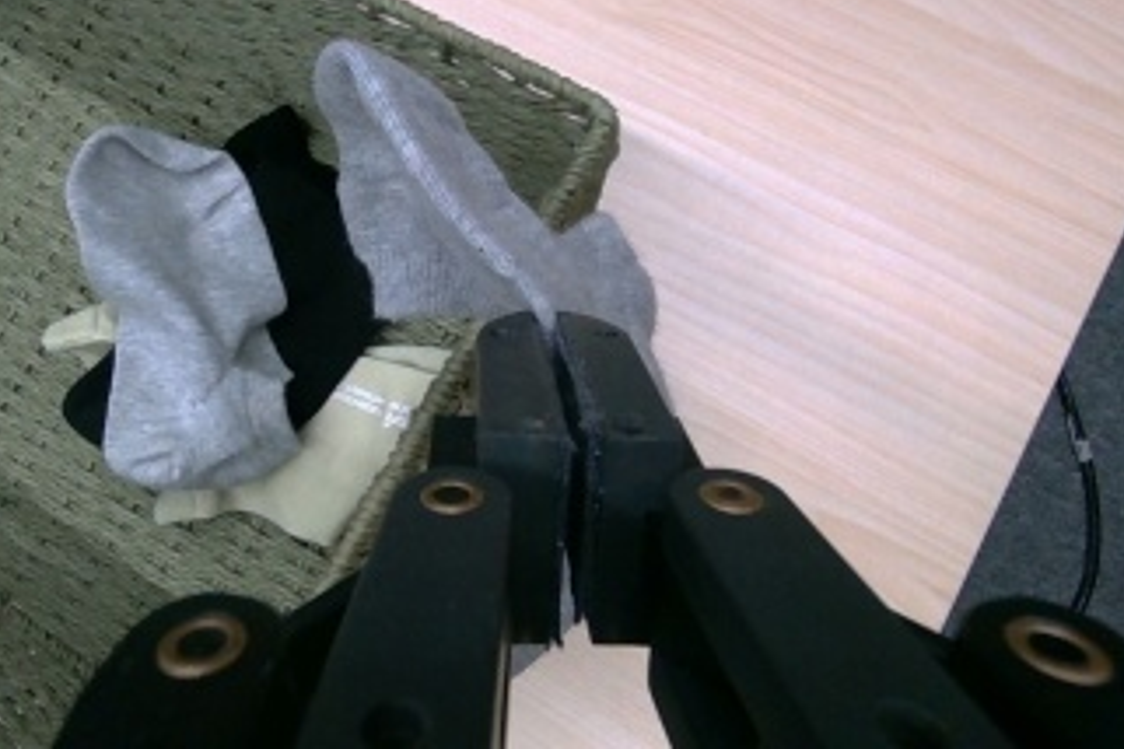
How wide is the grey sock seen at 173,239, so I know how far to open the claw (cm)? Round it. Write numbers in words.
Six centimetres.
